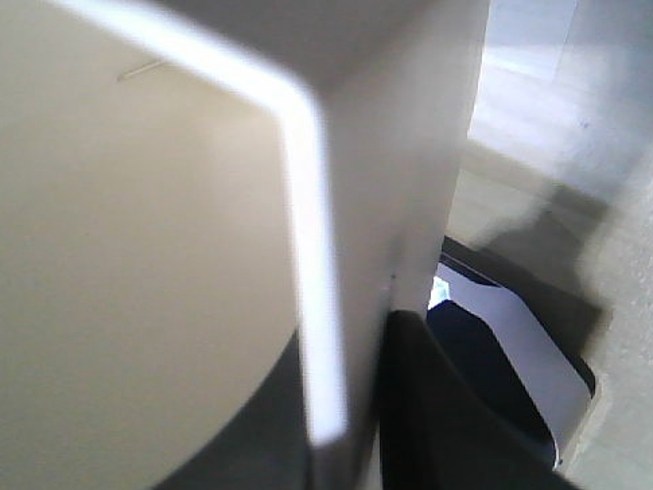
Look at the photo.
Depth estimate for the point at (513, 226), please.
Answer: about 821 mm
Range to the point at (513, 286)?
Answer: about 834 mm
Find which of the point at (370, 127) and the point at (47, 391) lies farther from the camera.
Answer: the point at (47, 391)
